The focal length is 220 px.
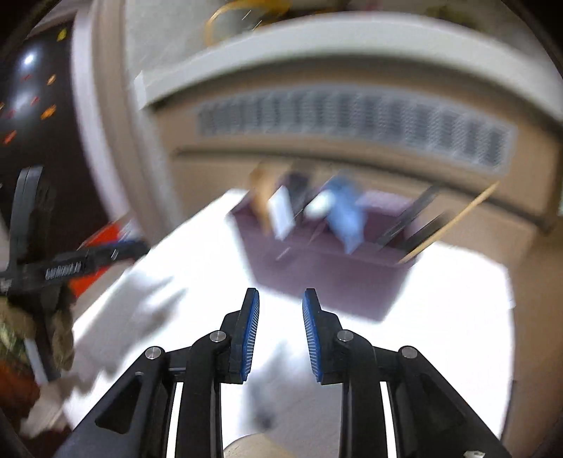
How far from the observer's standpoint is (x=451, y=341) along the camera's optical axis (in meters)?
0.168

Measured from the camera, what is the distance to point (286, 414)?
0.486 ft

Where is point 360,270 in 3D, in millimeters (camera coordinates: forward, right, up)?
(169, 65, -26)

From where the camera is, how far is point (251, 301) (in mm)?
100

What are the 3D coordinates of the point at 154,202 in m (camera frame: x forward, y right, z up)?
(0.576, -0.385, 0.112)

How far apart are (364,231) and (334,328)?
6.45 inches

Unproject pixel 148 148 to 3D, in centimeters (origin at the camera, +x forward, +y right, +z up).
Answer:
(50.4, -38.4, 26.1)

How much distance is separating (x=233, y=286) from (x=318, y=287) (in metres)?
0.123

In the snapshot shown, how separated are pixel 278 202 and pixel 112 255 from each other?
0.187 meters

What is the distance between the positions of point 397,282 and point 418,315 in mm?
98

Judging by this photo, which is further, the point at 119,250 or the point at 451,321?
the point at 451,321

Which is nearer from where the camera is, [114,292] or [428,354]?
[428,354]

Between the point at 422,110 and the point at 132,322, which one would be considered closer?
the point at 422,110

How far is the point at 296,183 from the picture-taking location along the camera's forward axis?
0.227 m

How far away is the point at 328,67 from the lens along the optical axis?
0.751 feet

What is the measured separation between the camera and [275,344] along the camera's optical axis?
20.9 cm

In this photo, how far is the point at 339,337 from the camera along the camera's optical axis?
0.074 metres

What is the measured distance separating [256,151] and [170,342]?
34.7 cm

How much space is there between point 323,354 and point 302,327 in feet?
0.529

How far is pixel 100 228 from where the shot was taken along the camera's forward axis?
148.1cm

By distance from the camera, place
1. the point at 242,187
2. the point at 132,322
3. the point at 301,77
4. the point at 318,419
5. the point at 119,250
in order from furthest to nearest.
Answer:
the point at 242,187, the point at 301,77, the point at 132,322, the point at 119,250, the point at 318,419

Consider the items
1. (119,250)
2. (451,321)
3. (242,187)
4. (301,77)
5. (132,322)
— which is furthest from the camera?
(242,187)

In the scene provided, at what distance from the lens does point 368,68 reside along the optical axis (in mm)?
203
